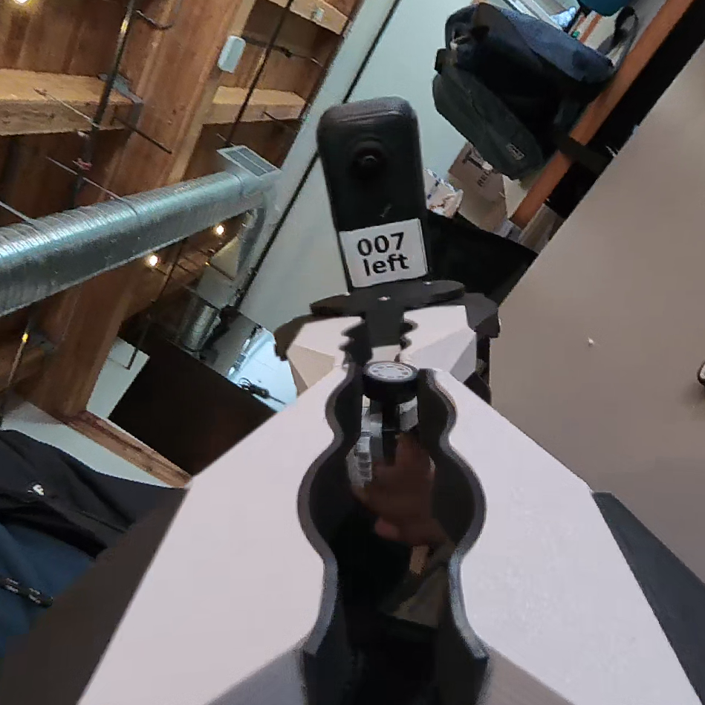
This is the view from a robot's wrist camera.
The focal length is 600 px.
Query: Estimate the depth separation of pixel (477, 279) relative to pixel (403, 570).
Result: 125 cm
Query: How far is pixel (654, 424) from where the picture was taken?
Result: 23 cm
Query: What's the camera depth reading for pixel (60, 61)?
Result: 443 cm
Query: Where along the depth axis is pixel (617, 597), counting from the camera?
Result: 7 cm
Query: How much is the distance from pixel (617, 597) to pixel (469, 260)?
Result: 153 cm
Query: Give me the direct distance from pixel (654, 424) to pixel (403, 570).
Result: 21 cm
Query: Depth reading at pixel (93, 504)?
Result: 43 cm
